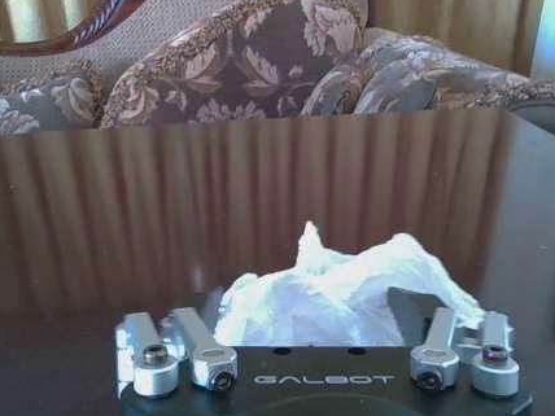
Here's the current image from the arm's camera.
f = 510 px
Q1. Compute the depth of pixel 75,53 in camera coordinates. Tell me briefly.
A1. Estimated at 1476 millimetres.

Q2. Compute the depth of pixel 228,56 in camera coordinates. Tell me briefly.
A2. Estimated at 1316 millimetres.

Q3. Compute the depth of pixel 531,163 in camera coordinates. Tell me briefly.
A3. Estimated at 400 millimetres.

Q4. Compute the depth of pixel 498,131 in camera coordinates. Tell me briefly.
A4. Estimated at 463 millimetres.

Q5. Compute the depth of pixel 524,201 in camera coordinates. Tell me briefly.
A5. Estimated at 345 millimetres.

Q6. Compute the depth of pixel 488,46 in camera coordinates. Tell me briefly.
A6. Estimated at 2279 millimetres.

